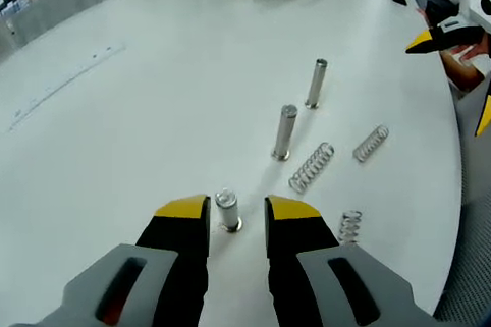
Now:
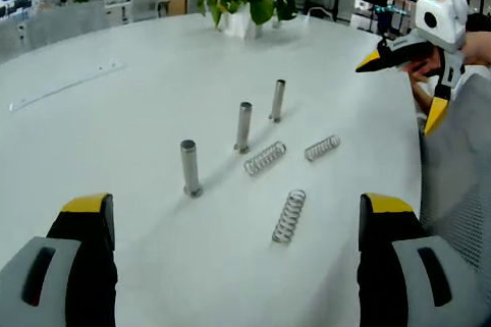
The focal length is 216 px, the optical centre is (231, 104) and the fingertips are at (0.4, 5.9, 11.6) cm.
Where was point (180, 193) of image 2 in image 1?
[215, 229]
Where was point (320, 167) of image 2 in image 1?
[370, 168]
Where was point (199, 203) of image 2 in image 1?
[240, 239]
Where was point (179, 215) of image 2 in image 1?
[220, 256]
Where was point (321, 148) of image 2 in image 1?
[370, 144]
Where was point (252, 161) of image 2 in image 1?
[297, 177]
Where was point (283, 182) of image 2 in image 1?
[334, 195]
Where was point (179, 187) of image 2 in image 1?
[213, 221]
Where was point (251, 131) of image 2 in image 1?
[291, 135]
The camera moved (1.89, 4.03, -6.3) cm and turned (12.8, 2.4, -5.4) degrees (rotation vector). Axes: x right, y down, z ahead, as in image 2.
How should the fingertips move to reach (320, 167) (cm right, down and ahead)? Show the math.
Same point in image 1: (370, 168)
Lens distortion: too large to triangulate
Depth by eye ≈ 21.8 cm
Right of the camera ≈ 9.8 cm
Down from the camera ≈ 7.0 cm
From the fingertips = (right, down, depth) − fingertips = (9.8, 7.0, 21.8) − (0.4, 5.9, 11.6) = (9.4, 1.1, 10.2) cm
Would closing now pinch that exact spot? no
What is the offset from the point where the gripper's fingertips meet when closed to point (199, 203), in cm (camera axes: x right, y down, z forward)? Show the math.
Same point in image 1: (240, 239)
Lens distortion: too large to triangulate
Depth by eye ≈ 17.5 cm
Right of the camera ≈ -2.9 cm
Down from the camera ≈ 8.8 cm
From the fingertips = (right, down, depth) − fingertips = (-2.9, 8.8, 17.5) − (0.4, 5.9, 11.6) = (-3.3, 2.9, 5.9) cm
Would closing now pinch that exact spot? no
